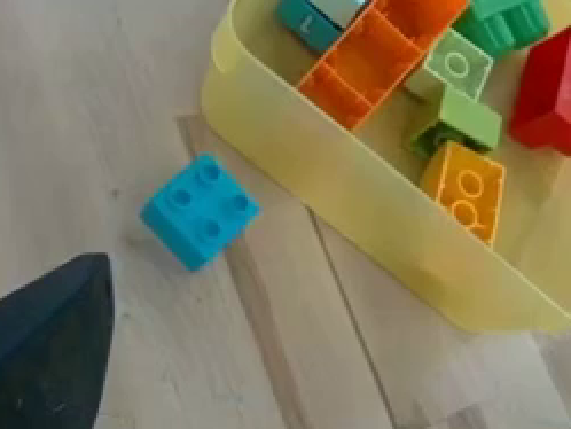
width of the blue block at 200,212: 3.4 centimetres
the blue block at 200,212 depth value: 28.4 centimetres
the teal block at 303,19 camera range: 34.4 centimetres
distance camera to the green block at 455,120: 33.7 centimetres
